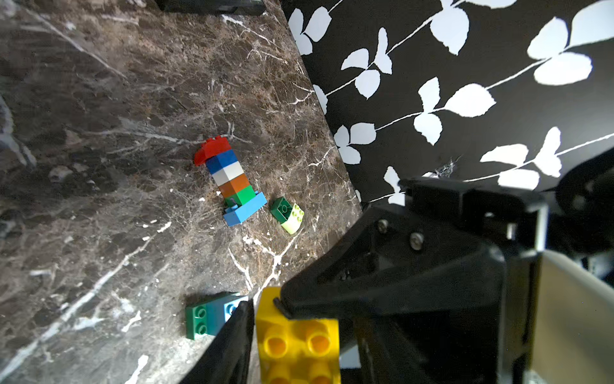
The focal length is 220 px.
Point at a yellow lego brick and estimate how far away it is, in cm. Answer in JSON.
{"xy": [297, 344], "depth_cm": 8.2}
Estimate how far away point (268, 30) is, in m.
0.563
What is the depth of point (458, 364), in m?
0.094
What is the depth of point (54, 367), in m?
0.173
